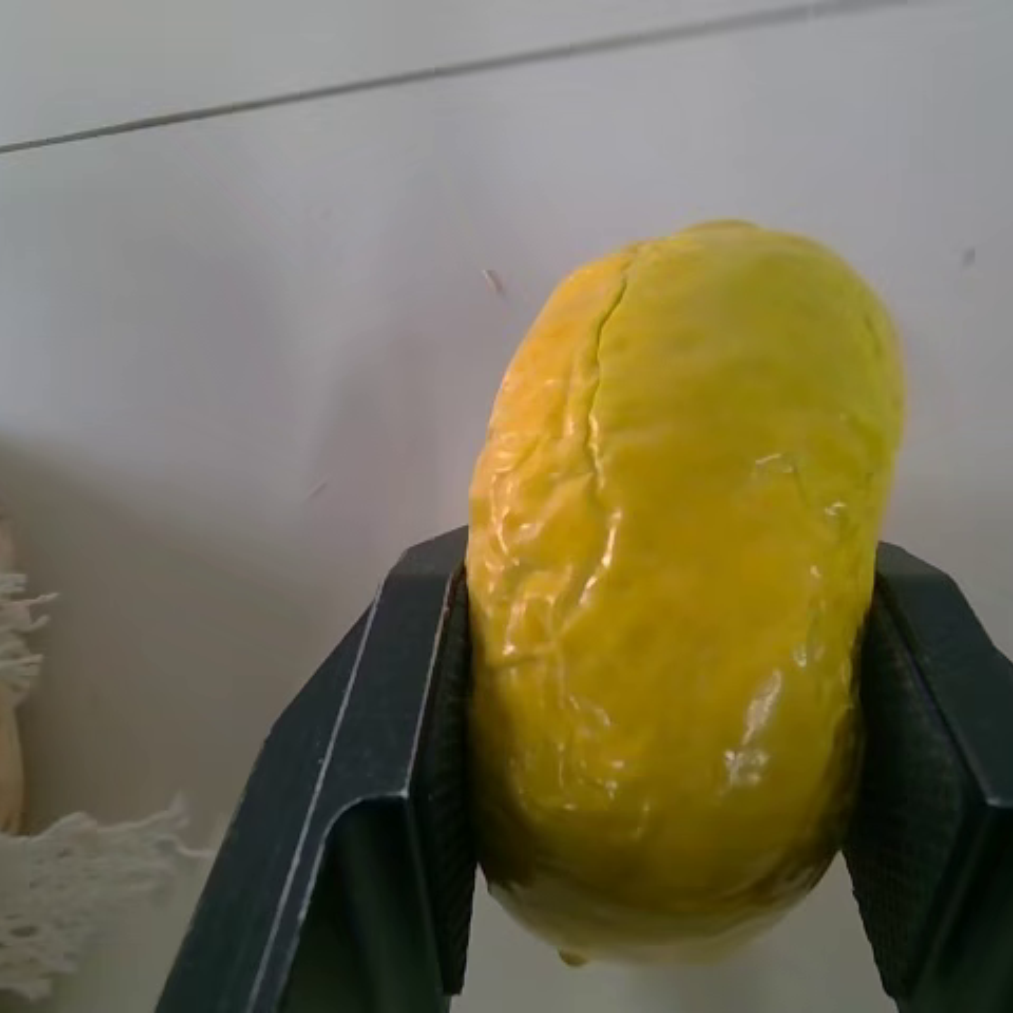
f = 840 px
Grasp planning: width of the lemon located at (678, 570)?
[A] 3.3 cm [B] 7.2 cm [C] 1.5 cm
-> A
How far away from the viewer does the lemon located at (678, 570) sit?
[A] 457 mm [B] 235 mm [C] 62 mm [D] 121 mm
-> C
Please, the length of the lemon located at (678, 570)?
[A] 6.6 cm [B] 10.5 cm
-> A
